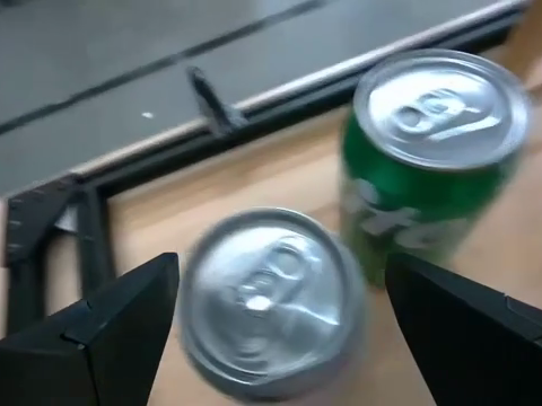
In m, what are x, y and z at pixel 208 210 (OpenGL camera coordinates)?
(-0.046, -0.005, -0.265)

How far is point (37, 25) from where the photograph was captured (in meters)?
1.991

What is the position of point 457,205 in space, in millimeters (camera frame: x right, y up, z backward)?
(63, -1, -127)

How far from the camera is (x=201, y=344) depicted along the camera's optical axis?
0.101 meters

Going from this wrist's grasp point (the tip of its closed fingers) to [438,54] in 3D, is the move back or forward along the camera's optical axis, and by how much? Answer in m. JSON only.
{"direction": "forward", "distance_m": 0.026}

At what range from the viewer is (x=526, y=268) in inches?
8.43

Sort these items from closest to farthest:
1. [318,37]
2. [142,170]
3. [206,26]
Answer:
1. [142,170]
2. [318,37]
3. [206,26]

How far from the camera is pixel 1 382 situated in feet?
0.132

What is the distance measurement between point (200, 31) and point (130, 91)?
456 mm

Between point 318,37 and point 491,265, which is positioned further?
point 318,37

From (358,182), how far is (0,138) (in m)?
1.953

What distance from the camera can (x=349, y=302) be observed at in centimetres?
10.6

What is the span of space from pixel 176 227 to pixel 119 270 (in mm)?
50

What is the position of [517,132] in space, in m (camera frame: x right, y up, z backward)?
(0.077, 0.022, -0.117)

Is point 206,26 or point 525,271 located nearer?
point 525,271

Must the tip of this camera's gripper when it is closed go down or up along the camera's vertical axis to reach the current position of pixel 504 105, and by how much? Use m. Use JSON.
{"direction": "up", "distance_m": 0.052}

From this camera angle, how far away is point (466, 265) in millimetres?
220

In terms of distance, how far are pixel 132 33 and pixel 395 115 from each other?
6.622 feet

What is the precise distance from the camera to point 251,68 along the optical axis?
1.561m

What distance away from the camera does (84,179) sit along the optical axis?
27.3cm

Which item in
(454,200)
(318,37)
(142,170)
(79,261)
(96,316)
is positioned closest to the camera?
(96,316)

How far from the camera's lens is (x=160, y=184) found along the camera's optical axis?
281mm

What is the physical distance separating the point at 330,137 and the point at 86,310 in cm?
23.6

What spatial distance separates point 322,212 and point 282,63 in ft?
4.668

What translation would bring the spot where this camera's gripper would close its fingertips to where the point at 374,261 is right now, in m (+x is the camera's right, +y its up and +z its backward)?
(0.046, -0.008, -0.072)

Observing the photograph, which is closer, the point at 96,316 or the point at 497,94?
the point at 96,316

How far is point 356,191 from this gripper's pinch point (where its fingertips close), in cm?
5.1
